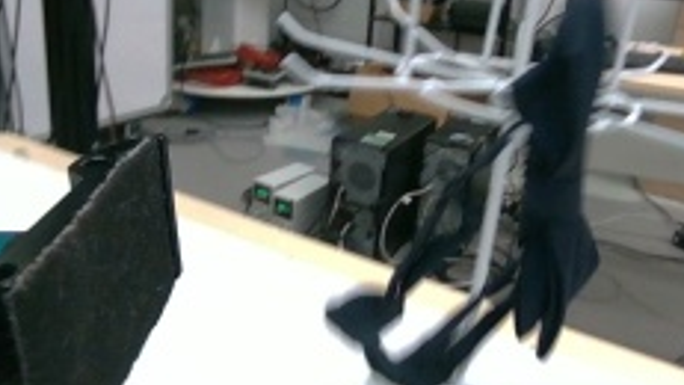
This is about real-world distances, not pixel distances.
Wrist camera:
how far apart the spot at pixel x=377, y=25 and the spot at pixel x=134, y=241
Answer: about 11.4 feet
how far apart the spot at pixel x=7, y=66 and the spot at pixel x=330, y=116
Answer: about 6.0 feet
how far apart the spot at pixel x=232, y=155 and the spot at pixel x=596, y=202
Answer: about 4.6 feet
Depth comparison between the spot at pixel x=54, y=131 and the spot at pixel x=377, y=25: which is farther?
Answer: the spot at pixel x=377, y=25
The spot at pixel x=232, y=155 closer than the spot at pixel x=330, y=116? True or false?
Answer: true
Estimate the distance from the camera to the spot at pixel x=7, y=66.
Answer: about 4.4 feet
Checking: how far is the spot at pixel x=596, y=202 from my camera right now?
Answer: about 7.7 feet
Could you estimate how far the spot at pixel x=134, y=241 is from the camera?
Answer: about 0.3 feet
